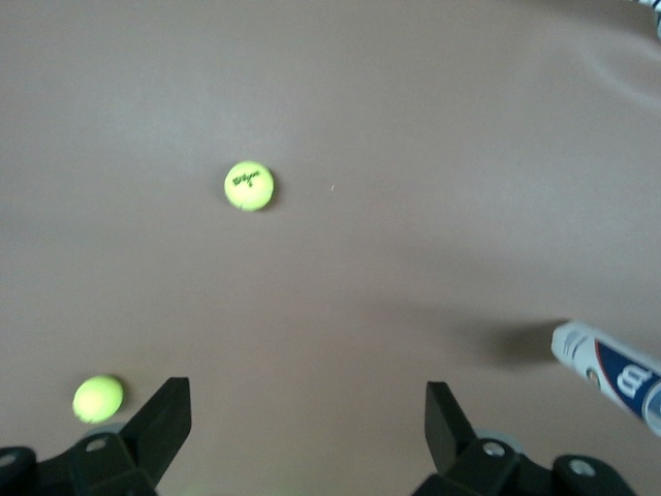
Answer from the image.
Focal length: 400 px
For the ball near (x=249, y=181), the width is 6.8 cm.
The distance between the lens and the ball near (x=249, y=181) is 55.7 cm.
